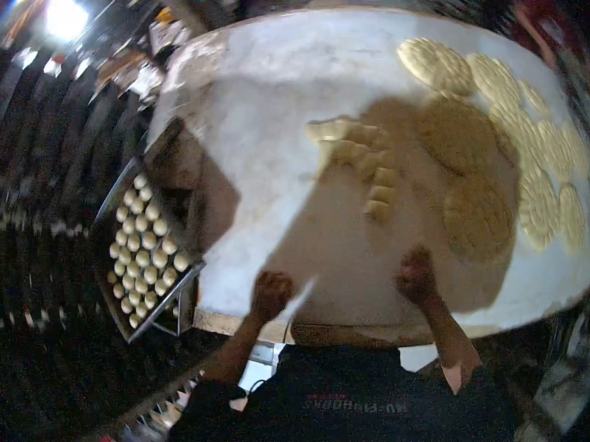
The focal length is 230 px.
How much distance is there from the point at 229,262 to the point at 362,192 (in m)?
0.378

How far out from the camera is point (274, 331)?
1.732 feet

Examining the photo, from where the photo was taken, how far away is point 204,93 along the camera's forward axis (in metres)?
0.669

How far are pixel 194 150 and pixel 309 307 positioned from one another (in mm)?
568

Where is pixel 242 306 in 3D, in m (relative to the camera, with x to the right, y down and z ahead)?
(-0.134, 0.219, 0.543)

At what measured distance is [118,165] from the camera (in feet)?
1.919

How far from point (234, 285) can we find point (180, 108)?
645mm

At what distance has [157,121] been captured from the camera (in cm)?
68.8

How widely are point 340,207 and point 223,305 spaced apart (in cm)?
38.9

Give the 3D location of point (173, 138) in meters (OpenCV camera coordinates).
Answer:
(-0.413, -0.288, 0.663)

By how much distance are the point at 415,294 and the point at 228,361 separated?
0.463 m

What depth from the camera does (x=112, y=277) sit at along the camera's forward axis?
1.796 feet

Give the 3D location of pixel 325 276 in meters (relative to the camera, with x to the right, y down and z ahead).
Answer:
(0.072, 0.132, 0.524)

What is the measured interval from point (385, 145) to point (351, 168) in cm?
10.4

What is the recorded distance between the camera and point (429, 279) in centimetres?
42.9

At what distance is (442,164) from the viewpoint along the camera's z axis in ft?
1.527

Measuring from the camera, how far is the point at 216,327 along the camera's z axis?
57.1cm

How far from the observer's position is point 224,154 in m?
0.613
